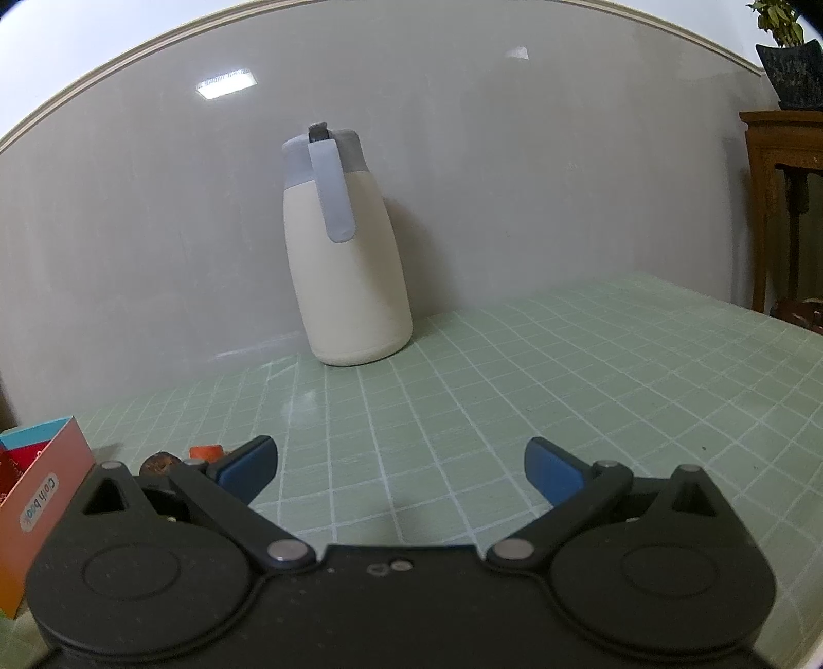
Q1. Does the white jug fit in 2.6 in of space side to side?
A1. No.

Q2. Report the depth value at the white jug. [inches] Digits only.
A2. 15.1

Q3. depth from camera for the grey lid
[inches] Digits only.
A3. 14.0

